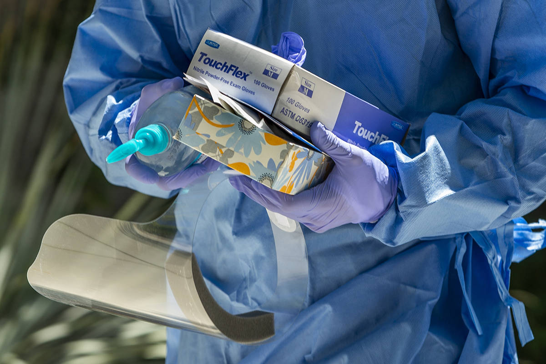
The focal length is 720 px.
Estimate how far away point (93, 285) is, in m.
0.881
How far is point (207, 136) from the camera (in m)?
0.826
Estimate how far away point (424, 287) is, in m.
1.111
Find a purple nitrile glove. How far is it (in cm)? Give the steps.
Location: (337, 192)
Edges: (239, 190), (396, 179)
Span in the image = √((396 - 239)² + (190 - 179)²) = 157 px
True span ≈ 21.8 cm
Depth = focal length × true span / span in the image = 720 × 21.8 / 157 = 100.0 cm
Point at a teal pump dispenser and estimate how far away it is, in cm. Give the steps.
Location: (161, 136)
Edges: (145, 165), (190, 85)
Span in the image = √((190 - 145)² + (165 - 85)²) = 92 px
True span ≈ 11.1 cm
Depth = focal length × true span / span in the image = 720 × 11.1 / 92 = 86.9 cm
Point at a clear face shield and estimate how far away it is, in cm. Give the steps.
Location: (182, 264)
Edges: (33, 262), (306, 268)
Span in the image = √((306 - 33)² + (268 - 262)²) = 273 px
True span ≈ 36.9 cm
Depth = focal length × true span / span in the image = 720 × 36.9 / 273 = 97.3 cm
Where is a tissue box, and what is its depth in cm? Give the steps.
Location: (251, 148)
Edges: (184, 119), (322, 180)
Span in the image = √((322 - 184)² + (180 - 119)²) = 151 px
True span ≈ 17.7 cm
Depth = focal length × true span / span in the image = 720 × 17.7 / 151 = 84.4 cm
